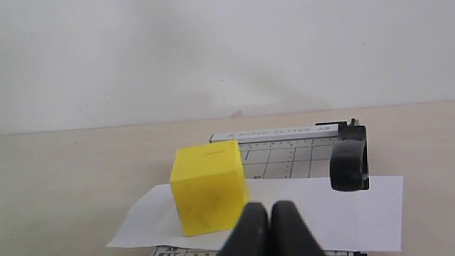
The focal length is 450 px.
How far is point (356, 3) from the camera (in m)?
0.616
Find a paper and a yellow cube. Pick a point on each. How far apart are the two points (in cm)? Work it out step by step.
Paper: pixel (351, 221), depth ≈ 39.1 cm
Yellow cube: pixel (209, 183), depth ≈ 39.1 cm
Difference across the image ≈ 12.7 cm
Depth difference = 39.1 − 39.1 = 0.0 cm
Distance = √(difference across the image² + depth difference²) = √(12.7² + 0.0²) = 12.7 cm
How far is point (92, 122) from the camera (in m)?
0.793
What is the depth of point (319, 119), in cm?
67.2
